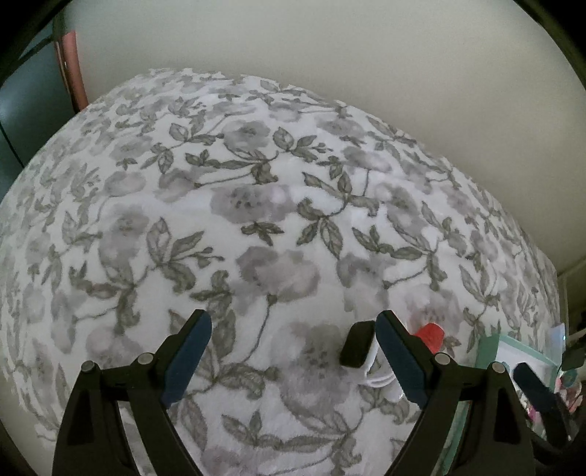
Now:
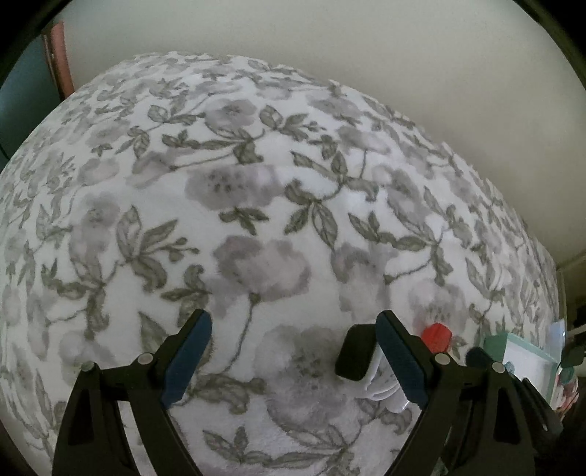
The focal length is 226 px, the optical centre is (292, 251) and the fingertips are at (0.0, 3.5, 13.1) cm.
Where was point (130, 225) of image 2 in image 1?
[160, 234]
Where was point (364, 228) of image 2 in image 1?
[365, 240]
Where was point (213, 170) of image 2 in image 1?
[235, 188]
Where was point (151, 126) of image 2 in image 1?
[174, 144]
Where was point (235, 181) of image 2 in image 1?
[254, 199]
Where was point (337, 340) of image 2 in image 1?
[342, 335]
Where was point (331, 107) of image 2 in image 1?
[338, 128]
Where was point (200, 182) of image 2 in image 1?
[223, 199]
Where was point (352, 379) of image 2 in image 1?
[353, 366]
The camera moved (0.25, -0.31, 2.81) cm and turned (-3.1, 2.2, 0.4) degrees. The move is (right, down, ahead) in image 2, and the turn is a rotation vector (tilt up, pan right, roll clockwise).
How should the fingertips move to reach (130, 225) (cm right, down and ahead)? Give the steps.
Match in image 1: (160, 234)
Lens distortion: too large to triangulate
Depth ≈ 14.3 cm
Right of the camera ≈ -12.7 cm
Down from the camera ≈ -2.1 cm
From the fingertips = (right, down, depth) − fingertips = (-12.7, -2.1, 14.3) − (0.0, 3.5, 13.1) = (-12.7, -5.6, 1.2) cm
Would closing now pinch that exact spot? no
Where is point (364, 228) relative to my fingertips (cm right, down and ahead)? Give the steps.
Match in image 1: (365, 240)
Lens distortion: small
Corrected for the turn = (365, 240) rotated by (3.1, -2.2, -0.4) degrees = (356, 227)
Shift in x = 356 − 364 = -8 px, too small to triangulate
Depth ≈ 17.7 cm
Right of the camera ≈ 5.9 cm
Down from the camera ≈ -1.9 cm
From the fingertips = (right, down, depth) − fingertips = (5.9, -1.9, 17.7) − (0.0, 3.5, 13.1) = (5.9, -5.4, 4.6) cm
Would closing now pinch that exact spot? no
